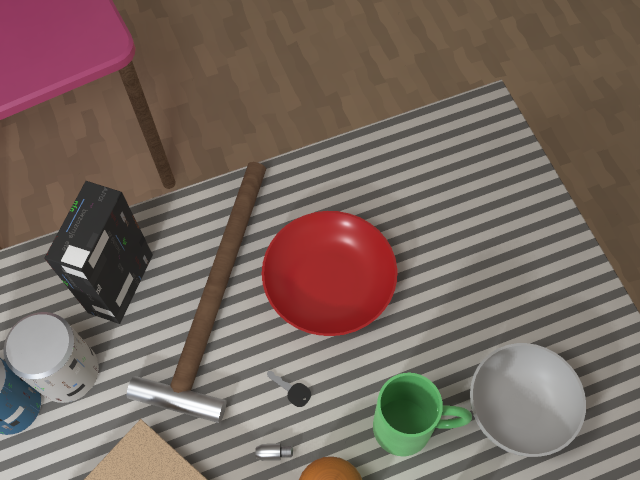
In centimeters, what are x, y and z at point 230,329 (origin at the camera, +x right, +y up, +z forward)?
(-10.7, -10.7, 97.8)

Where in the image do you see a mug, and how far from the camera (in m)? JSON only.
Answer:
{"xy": [412, 414], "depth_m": 0.928}

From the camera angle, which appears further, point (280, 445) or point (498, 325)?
point (498, 325)

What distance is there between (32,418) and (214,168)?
94.2cm

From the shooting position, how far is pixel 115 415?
936 mm

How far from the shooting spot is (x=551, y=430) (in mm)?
912

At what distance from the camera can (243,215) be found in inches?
40.00

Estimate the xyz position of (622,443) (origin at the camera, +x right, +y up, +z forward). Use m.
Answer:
(0.339, -0.228, 0.915)

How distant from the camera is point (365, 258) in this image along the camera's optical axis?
1.007m

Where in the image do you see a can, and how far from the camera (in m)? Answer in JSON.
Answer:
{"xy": [51, 357], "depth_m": 0.852}

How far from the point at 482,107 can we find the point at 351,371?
1.347ft

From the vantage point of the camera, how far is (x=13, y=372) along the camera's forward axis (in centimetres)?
86.7

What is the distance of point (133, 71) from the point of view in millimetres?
1404

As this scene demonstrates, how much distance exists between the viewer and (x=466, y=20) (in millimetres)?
1951

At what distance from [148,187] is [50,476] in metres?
0.944

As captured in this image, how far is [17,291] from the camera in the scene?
1.003 meters

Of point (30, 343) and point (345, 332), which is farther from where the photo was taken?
point (345, 332)

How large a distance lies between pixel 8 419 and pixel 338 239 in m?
0.431
